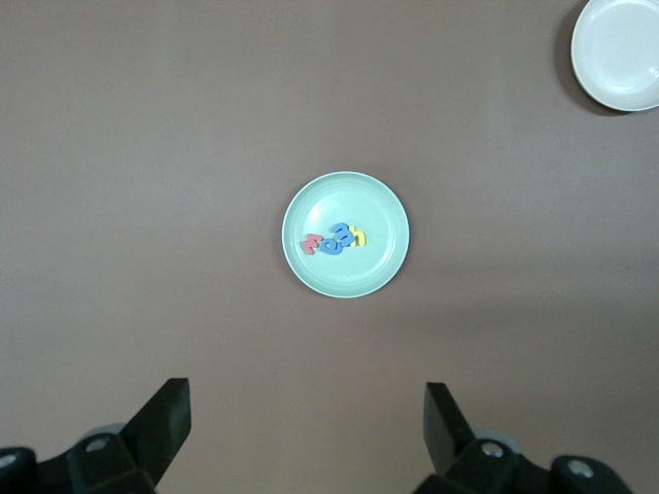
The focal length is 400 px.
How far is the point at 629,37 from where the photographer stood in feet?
2.029

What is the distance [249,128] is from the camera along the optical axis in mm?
640

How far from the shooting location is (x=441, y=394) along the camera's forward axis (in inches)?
5.35

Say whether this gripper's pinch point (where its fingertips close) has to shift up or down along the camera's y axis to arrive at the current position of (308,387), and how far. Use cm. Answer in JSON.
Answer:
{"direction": "down", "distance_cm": 16.9}

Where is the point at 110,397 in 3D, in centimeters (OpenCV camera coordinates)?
(-38.1, 25.1, 67.9)

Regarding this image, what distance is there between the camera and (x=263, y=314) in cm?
66.7

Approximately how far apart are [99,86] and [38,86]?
97 millimetres

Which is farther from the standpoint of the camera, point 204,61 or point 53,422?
point 53,422

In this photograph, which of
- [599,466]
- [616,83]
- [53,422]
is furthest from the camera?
[53,422]

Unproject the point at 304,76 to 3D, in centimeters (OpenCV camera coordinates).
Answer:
(-4.5, -27.9, 63.3)

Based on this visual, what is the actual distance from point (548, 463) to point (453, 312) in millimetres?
318

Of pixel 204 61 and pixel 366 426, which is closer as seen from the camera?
pixel 204 61

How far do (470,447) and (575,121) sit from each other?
0.687 m

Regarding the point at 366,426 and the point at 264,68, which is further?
the point at 366,426

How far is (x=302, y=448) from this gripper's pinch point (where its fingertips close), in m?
0.594

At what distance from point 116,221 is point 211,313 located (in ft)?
0.711

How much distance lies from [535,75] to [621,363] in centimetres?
50.2

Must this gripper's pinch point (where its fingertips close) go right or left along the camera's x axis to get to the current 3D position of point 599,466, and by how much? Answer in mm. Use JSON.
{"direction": "right", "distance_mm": 75}

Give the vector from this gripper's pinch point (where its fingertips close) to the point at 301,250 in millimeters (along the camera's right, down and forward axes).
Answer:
(-41, -64, 484)

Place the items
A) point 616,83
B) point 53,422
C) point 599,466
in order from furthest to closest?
point 53,422 → point 616,83 → point 599,466

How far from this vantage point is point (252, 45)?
0.630 m

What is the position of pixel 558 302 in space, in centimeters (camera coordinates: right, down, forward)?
(37.8, 8.5, 66.4)

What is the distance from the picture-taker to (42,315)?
2.188 feet

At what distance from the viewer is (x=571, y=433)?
68.3cm

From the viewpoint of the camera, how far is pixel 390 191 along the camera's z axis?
622 mm

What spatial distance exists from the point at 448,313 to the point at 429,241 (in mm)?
125

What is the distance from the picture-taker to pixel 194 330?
0.670 meters
